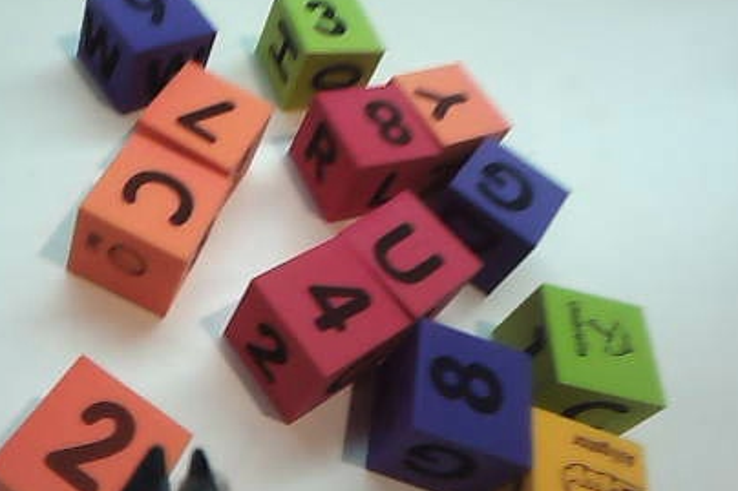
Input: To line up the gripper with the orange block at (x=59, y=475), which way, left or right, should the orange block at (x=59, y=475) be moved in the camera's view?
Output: right
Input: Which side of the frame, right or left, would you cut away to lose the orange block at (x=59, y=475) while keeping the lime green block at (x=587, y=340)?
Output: left
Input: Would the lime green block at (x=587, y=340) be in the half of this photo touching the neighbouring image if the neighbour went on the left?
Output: no
